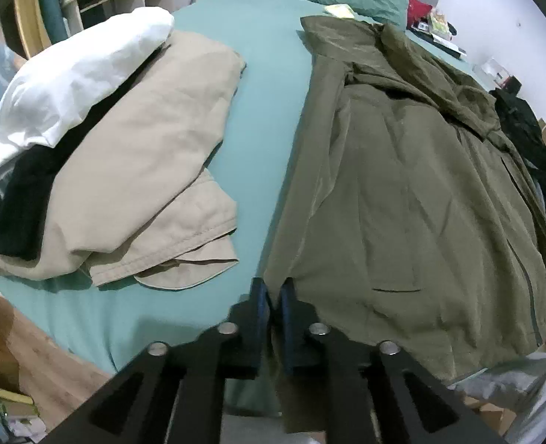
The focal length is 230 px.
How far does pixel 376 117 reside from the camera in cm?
23.7

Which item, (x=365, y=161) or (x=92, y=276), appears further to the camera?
(x=365, y=161)

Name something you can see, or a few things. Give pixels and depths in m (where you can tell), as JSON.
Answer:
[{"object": "white garment", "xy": [78, 78]}, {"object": "olive jacket", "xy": [405, 203], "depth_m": 0.181}, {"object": "teal bed sheet", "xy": [267, 111], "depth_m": 0.238}]

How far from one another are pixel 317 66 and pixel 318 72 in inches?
0.93

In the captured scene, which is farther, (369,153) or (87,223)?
(369,153)

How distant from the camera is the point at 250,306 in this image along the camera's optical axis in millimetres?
91

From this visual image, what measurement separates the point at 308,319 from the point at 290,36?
1.708ft

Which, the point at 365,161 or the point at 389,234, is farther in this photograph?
the point at 365,161

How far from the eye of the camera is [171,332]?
0.13m

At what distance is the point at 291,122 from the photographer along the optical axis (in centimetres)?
23.3

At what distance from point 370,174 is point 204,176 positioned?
0.14 m

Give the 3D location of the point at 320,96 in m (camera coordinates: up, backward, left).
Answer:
(0.133, -0.214, -0.050)

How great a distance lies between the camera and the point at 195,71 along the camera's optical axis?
0.19 m

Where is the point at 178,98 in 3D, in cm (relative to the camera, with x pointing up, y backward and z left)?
(11.0, -17.0, 8.4)

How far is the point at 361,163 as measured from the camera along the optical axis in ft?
0.64

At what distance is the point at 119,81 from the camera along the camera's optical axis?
130 millimetres

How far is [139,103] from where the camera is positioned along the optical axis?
14.6 cm

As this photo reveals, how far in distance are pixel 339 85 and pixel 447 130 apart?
0.542 feet
